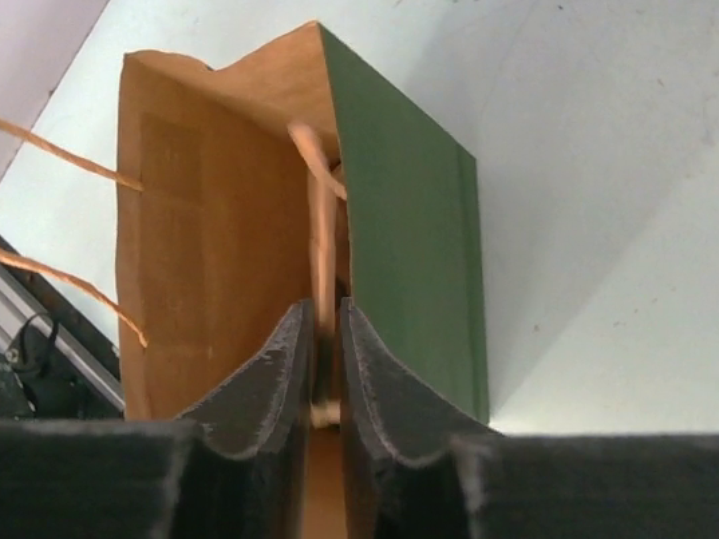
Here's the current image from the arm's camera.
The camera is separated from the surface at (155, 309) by 10.3 inches.
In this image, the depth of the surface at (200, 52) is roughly 23.1 inches.
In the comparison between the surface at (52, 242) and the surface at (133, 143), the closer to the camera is the surface at (133, 143).
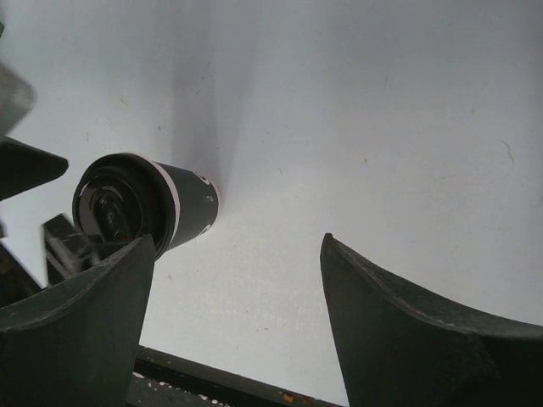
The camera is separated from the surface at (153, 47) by 15.1 inches.
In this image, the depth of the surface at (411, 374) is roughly 2.9 inches.
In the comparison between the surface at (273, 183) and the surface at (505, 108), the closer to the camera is the surface at (505, 108).
